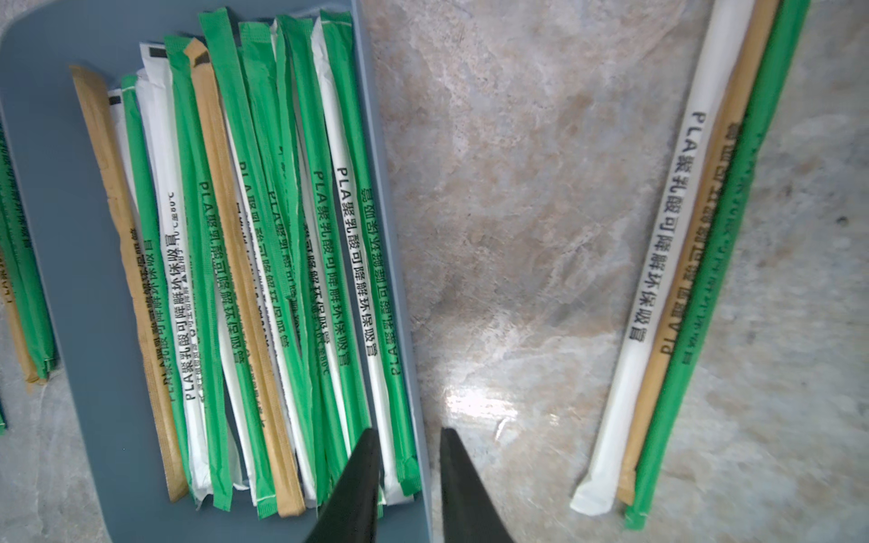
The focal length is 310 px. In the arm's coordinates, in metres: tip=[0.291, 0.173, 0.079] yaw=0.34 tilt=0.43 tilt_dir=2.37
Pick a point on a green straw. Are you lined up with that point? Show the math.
Green straw: at (638, 510)
Spot straight below the gripper: (448, 365)
Gap right in the image ≈ 0.091 m
Gap up in the image ≈ -0.058 m
Image right, in the arm's axes = (cos(yaw), sin(yaw)) = (cos(0.34), sin(0.34)) = (0.943, 0.333)
Image up, in the arm's axes = (-sin(yaw), cos(yaw)) = (-0.333, 0.943)
Move = gap right * image right + gap up * image up = 0.091 * (0.943, 0.333) + (-0.058) * (-0.333, 0.943) = (0.105, -0.024) m
Target = tip + move = (0.291, 0.173) + (0.105, -0.024) = (0.396, 0.149) m
Length of the move = sqrt(0.105^2 + (-0.024)^2) = 0.108 m
Lined up (within 0.02 m)? 0.108 >= 0.02, so no
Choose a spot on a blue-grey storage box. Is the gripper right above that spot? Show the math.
Blue-grey storage box: at (88, 32)
Spot straight below the gripper: (448, 365)
Gap right in the image ≈ -0.177 m
Gap up in the image ≈ 0.156 m
Image right, in the arm's axes = (cos(yaw), sin(yaw)) = (cos(0.34), sin(0.34)) = (0.943, 0.333)
Image up, in the arm's axes = (-sin(yaw), cos(yaw)) = (-0.333, 0.943)
Move = gap right * image right + gap up * image up = -0.177 * (0.943, 0.333) + 0.156 * (-0.333, 0.943) = (-0.219, 0.088) m
Target = tip + move = (0.291, 0.173) + (-0.219, 0.088) = (0.072, 0.261) m
Length of the move = sqrt((-0.219)^2 + 0.088^2) = 0.236 m
Lined up (within 0.02 m)? 0.236 >= 0.02, so no
